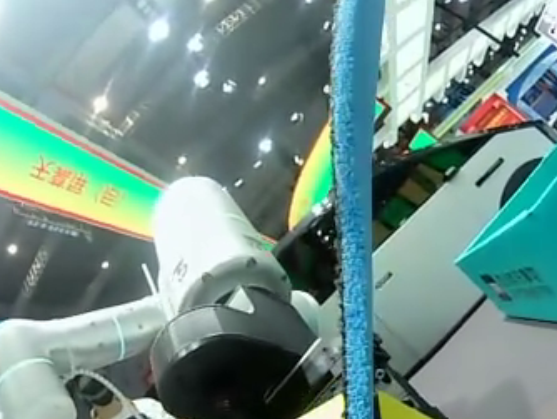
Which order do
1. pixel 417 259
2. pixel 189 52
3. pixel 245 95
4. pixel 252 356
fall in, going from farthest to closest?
pixel 245 95 > pixel 189 52 > pixel 417 259 > pixel 252 356

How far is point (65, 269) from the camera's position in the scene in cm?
614.6

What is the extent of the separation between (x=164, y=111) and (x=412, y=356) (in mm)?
5683

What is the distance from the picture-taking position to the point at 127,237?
6.401 m

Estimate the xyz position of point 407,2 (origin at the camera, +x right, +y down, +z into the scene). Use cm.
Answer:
(242.9, -461.7, 639.4)

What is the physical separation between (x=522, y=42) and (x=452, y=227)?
23.606 feet

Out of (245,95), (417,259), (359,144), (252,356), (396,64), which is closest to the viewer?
(359,144)

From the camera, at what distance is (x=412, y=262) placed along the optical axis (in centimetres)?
236.1

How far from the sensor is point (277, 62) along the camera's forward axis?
653.9 cm

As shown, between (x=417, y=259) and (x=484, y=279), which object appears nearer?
(x=484, y=279)

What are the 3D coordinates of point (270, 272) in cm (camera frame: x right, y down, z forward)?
(-0.6, 4.7, 26.4)

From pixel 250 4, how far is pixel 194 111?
2.196 m

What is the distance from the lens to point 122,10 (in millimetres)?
4909

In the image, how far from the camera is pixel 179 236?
300 mm

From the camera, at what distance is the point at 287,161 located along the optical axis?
7.365 meters

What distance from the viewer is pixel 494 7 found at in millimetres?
6497

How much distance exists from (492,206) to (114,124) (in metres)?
5.962

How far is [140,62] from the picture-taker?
5.499 m

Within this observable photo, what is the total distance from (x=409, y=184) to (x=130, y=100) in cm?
513.0

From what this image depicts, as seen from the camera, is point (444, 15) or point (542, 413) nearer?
point (542, 413)

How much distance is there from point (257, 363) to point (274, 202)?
7.144 metres

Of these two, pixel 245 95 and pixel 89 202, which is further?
pixel 245 95

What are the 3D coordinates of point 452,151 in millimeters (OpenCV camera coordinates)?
(1321, -496, 2501)
